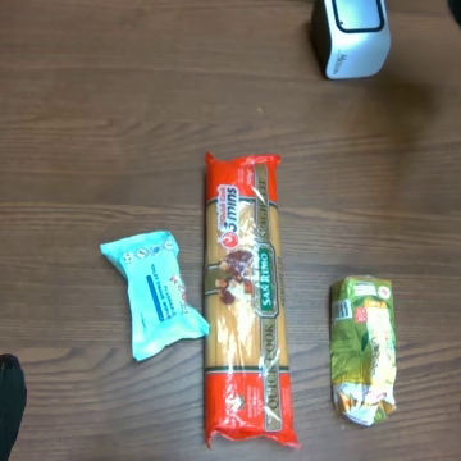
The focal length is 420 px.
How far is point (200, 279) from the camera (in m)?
0.457
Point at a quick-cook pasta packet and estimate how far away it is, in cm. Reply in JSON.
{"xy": [249, 392], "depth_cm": 38.6}
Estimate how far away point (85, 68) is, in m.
0.556
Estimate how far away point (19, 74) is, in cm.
53.9
